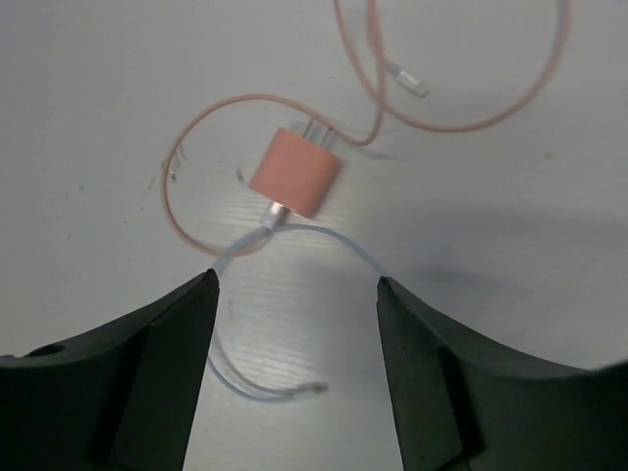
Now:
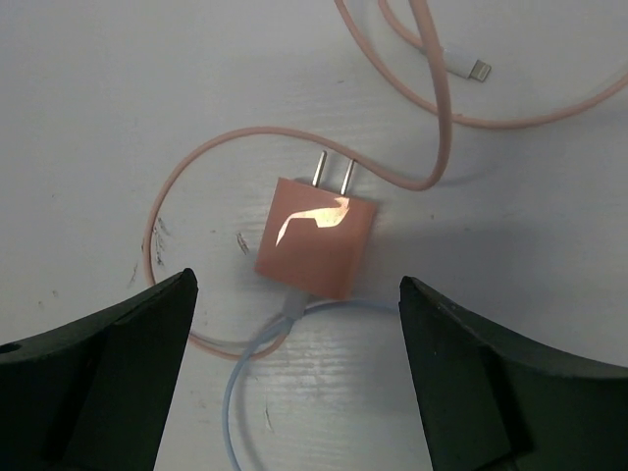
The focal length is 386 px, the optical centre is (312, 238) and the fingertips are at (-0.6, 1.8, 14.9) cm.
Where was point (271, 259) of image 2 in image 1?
[263, 181]
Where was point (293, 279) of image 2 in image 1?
[276, 197]
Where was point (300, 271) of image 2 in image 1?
[282, 188]
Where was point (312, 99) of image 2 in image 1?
[310, 84]
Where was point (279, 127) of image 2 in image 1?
[282, 97]
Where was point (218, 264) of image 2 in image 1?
[218, 185]
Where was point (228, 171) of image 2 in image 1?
[241, 121]
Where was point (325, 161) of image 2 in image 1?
[310, 127]
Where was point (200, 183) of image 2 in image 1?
[218, 126]
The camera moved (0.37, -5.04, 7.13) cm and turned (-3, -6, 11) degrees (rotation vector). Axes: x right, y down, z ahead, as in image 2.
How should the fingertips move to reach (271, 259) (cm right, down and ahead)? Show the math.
Match in image 1: (263, 181)
Lens distortion: small
Corrected for the turn = (263, 181) rotated by (3, 6, -11) degrees = (291, 167)
Parallax in y = 167 - 259 = -92 px
Pixels from centre = 167 - 238 = -71 px
Depth = (focal length × move down - pixels from centre × move ahead) / parallax = (386 × (-5.04) - (-71) × 7.13) / (-92) = (-1945.44 - (-506.23)) / (-92) = -1439.21 / (-92) = 15.6 cm
Right of the camera = (x - centre x) × depth / focal length = (271 - 312) × 15.6 / 386 = -1.7 cm
Down from the camera = (y - centre y) × depth / focal length = (259 - 238) × 15.6 / 386 = 0.8 cm
Offset = (right, down, depth) - fingertips = (-1.7, 0.8, 15.6) - (-0.6, 1.8, 14.9) = (-1.1, -1.0, 0.7) cm
Would closing now pinch that exact spot? maybe
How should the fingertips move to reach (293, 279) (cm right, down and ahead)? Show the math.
Match in image 1: (276, 197)
Lens distortion: small
Corrected for the turn = (276, 197) rotated by (3, 6, -11) degrees = (307, 181)
Parallax in y = 181 - 279 = -98 px
Pixels from centre = 181 - 238 = -57 px
Depth = (focal length × move down - pixels from centre × move ahead) / parallax = (386 × (-5.04) - (-57) × 7.13) / (-98) = (-1945.44 - (-406.41)) / (-98) = -1539.03 / (-98) = 15.7 cm
Right of the camera = (x - centre x) × depth / focal length = (293 - 312) × 15.7 / 386 = -0.8 cm
Down from the camera = (y - centre y) × depth / focal length = (279 - 238) × 15.7 / 386 = 1.7 cm
Offset = (right, down, depth) - fingertips = (-0.8, 1.7, 15.7) - (-0.6, 1.8, 14.9) = (-0.2, -0.1, 0.8) cm
Would closing now pinch that exact spot? maybe
